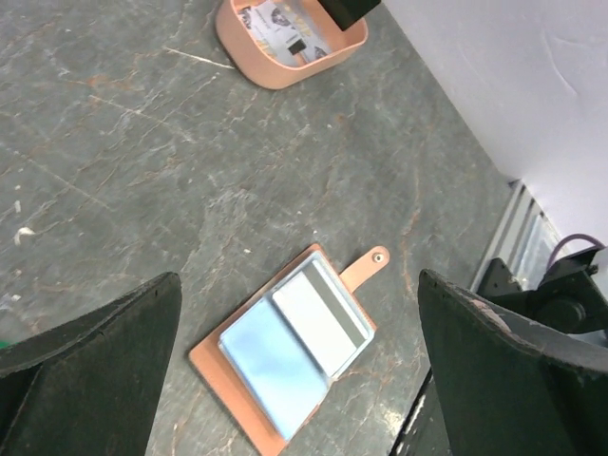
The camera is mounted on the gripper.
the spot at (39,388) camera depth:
3 in
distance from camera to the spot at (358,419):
14 in
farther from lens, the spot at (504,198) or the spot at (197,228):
The spot at (504,198)
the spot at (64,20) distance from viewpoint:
13 in
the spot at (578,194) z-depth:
26 in
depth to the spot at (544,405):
3 in
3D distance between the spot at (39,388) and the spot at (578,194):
31 in
